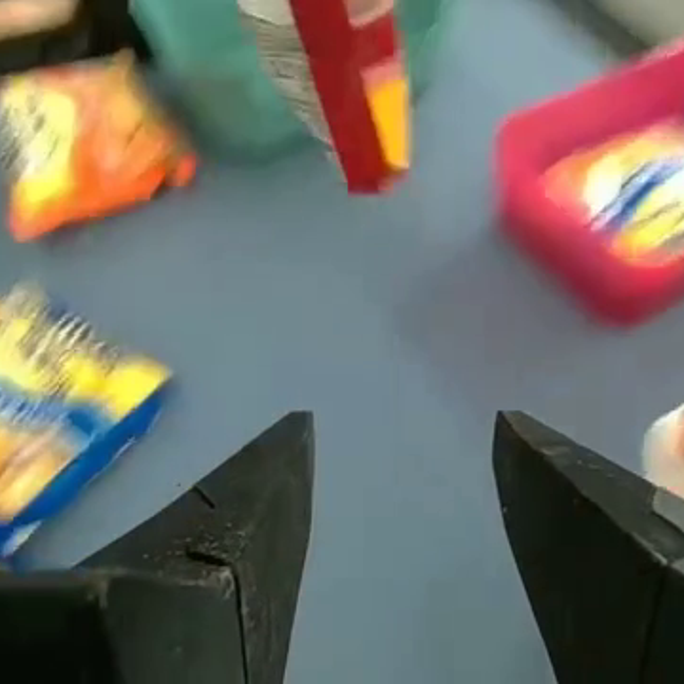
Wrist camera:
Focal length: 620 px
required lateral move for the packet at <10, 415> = Left
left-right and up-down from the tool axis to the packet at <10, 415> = Left: 16.9 centimeters, down: 7.5 centimeters
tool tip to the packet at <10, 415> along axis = 15.3 centimeters
